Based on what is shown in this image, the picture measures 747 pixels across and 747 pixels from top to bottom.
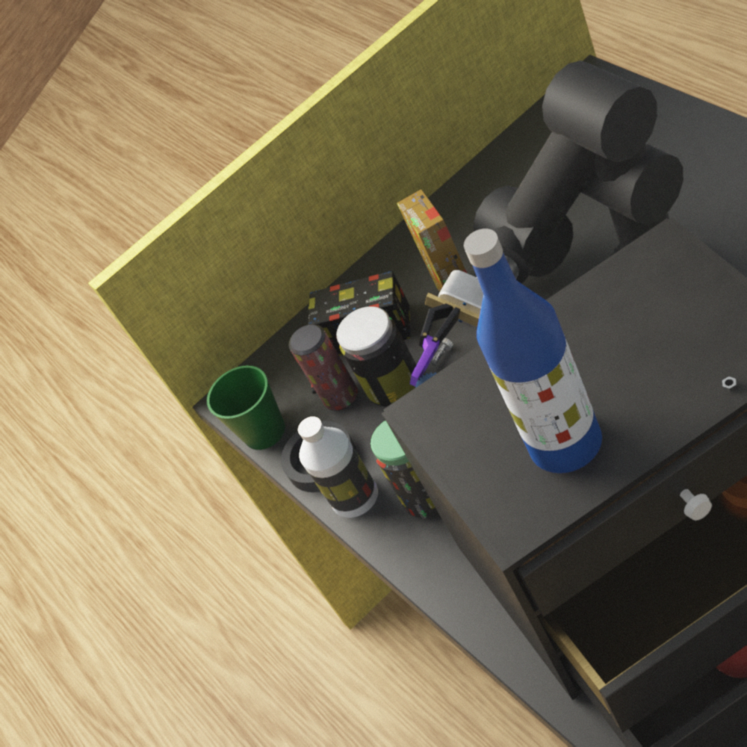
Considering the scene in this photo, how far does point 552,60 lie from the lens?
216.5 cm

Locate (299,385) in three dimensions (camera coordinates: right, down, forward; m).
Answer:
(-0.108, 0.018, 1.974)

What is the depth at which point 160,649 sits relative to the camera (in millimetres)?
2638

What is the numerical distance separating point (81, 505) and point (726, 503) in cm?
179.2

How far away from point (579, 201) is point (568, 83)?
40.2 centimetres

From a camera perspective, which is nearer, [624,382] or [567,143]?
[624,382]

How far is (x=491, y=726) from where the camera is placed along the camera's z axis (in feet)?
7.523

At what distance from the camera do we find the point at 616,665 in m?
1.413

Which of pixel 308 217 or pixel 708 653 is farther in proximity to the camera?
pixel 308 217

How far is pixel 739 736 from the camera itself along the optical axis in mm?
1410

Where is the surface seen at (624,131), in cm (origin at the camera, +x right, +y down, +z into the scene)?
(29.6, -28.6, 160.7)

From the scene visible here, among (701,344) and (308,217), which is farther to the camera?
(308,217)

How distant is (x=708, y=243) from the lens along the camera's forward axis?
1870mm

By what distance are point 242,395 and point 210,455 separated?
1.007 meters

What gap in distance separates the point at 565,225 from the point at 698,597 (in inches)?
23.54

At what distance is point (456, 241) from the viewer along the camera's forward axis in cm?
204.7

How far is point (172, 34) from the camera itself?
13.244ft

